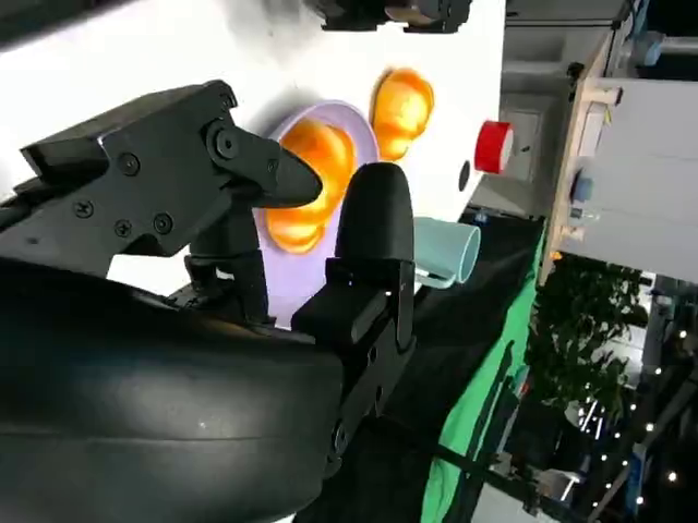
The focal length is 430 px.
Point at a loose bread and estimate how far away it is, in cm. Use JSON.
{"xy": [401, 104], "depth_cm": 42.4}
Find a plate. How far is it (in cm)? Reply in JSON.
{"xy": [295, 289], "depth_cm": 38.4}
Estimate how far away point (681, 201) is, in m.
2.04
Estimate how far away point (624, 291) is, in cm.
384.4
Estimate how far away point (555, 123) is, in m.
1.98
